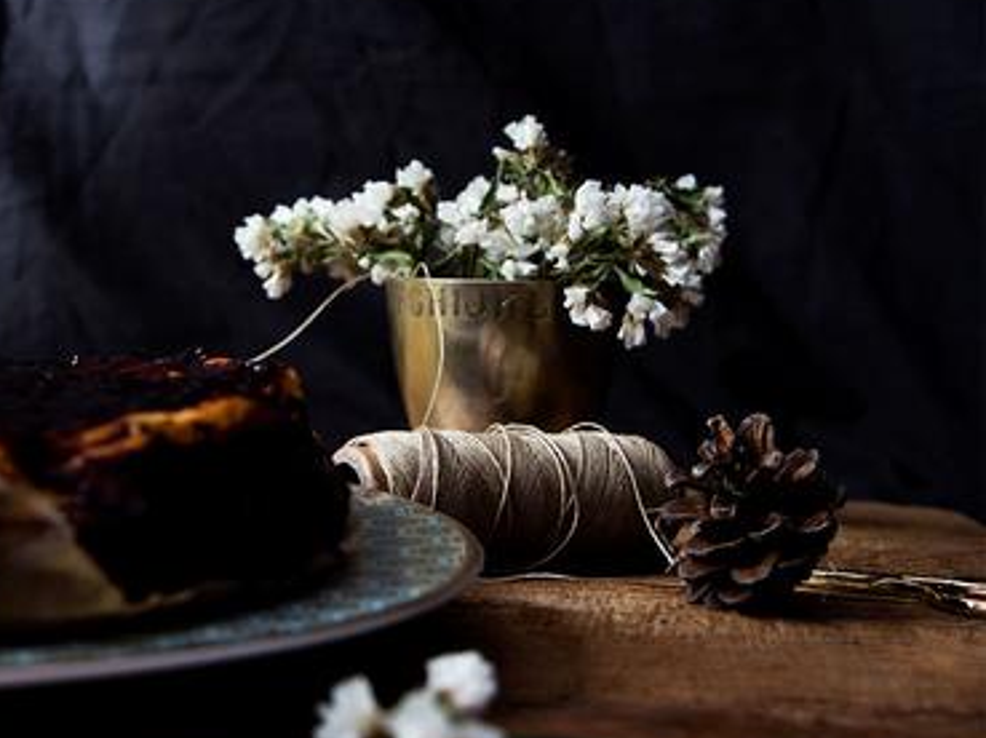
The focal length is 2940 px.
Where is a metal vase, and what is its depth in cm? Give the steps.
Location: (493, 354)
Edges: (391, 327), (607, 381)
Size in the image = √((607 − 391)² + (381 − 327)²) = 223 px
Real size ≈ 7.9 cm
Distance from the camera = focal length × real size / size in the image = 2940 × 7.9 / 223 = 104.2 cm
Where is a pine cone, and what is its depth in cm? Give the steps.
Location: (749, 517)
Edges: (717, 605), (770, 421)
Size in the image = √((770 − 717)² + (605 − 421)²) = 191 px
Real size ≈ 5.9 cm
Distance from the camera = focal length × real size / size in the image = 2940 × 5.9 / 191 = 90.8 cm
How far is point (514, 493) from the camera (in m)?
0.961
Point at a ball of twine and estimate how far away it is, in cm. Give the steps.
Location: (530, 490)
Edges: (335, 455), (650, 517)
Size in the image = √((650 − 335)² + (517 − 455)²) = 321 px
Real size ≈ 10.6 cm
Distance from the camera = focal length × real size / size in the image = 2940 × 10.6 / 321 = 97.1 cm
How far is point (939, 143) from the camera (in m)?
1.289
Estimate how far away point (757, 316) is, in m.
1.312
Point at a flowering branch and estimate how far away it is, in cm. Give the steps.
Location: (514, 233)
Edges: (247, 223), (717, 244)
Size in the image = √((717 − 247)² + (244 − 223)²) = 470 px
Real size ≈ 17.1 cm
Distance from the camera = focal length × real size / size in the image = 2940 × 17.1 / 470 = 107.0 cm
